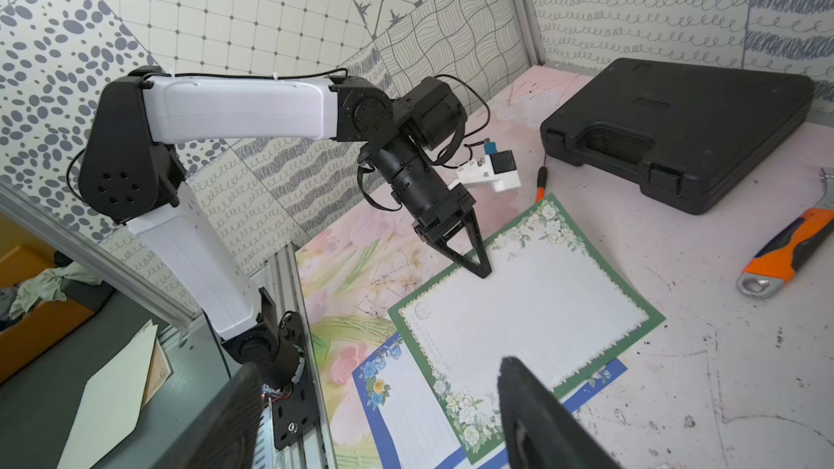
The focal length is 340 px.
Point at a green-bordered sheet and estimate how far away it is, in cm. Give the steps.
Position in the image: (554, 310)
Edges: (430, 387), (602, 258)
Span in the image = √((602 − 430)² + (387 − 258)²) = 215 px
True span ≈ 26.4 cm
Distance = focal length × true span ÷ span in the image = 340 × 26.4 ÷ 215 = 41.7 cm
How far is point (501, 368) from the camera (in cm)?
9.5
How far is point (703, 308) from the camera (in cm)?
34.0
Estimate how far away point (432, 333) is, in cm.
46.7
